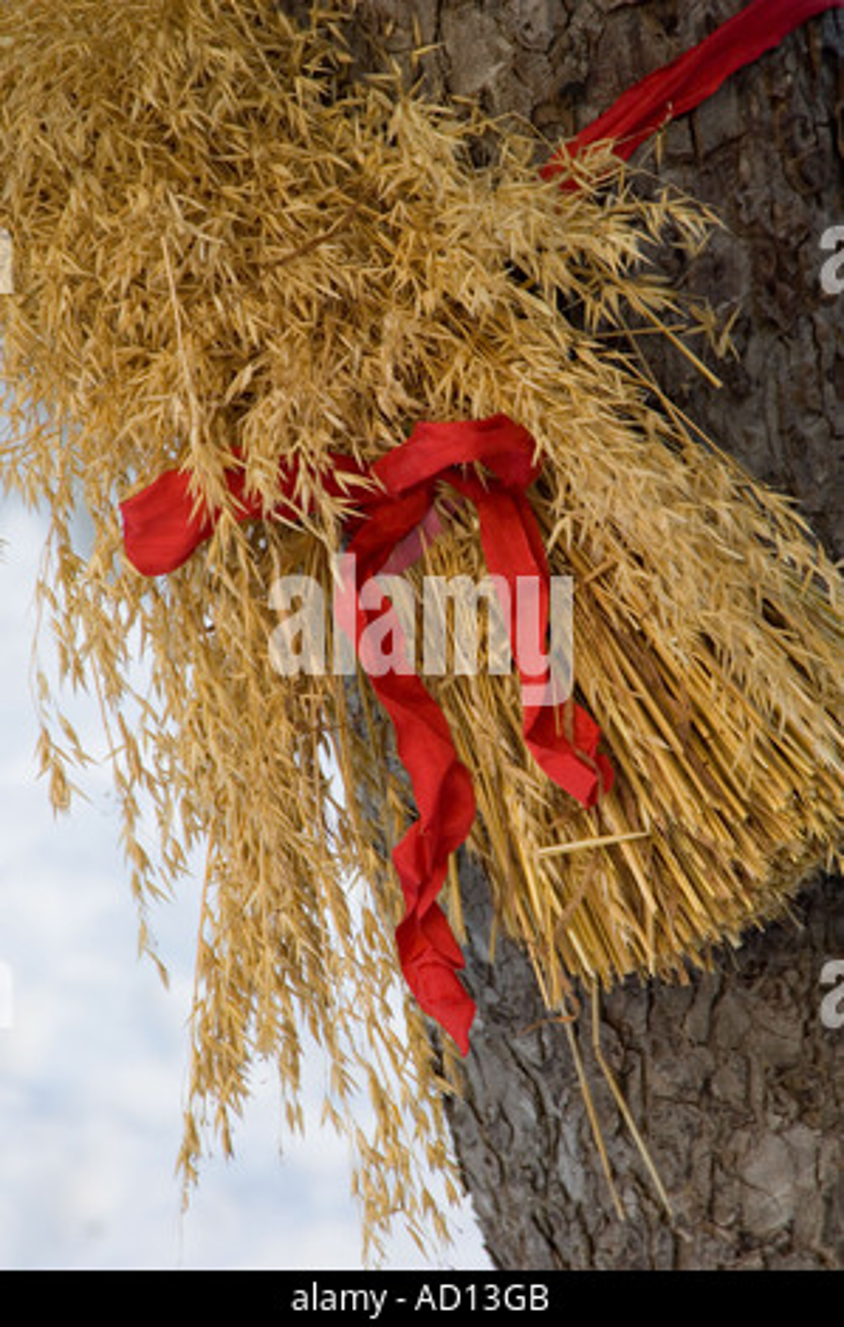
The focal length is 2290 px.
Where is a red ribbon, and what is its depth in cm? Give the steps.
Position in the image: (405, 693)
Edges: (359, 467), (467, 1048)
Size in pixels = √((467 - 359)² + (1048 - 467)²) = 591 px
Actual size ≈ 28.0 cm
Depth = focal length × actual size / size in pixels = 2290 × 28.0 / 591 = 108.5 cm
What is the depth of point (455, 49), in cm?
114.2
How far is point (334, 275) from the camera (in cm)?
106.2
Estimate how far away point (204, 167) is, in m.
1.07
